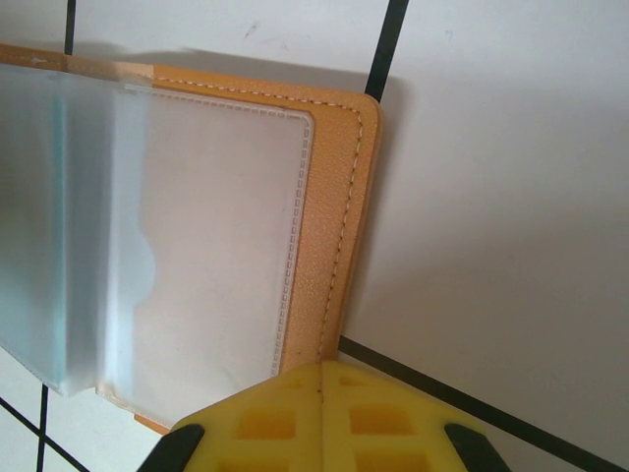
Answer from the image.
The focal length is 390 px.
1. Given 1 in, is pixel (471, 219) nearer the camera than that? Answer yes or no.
No
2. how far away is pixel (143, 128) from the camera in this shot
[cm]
10.0 cm
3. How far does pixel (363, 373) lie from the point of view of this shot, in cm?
8.2 cm
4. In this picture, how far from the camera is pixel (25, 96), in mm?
111 mm
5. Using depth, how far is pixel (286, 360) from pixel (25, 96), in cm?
10.5 cm
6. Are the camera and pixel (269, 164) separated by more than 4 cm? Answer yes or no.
Yes
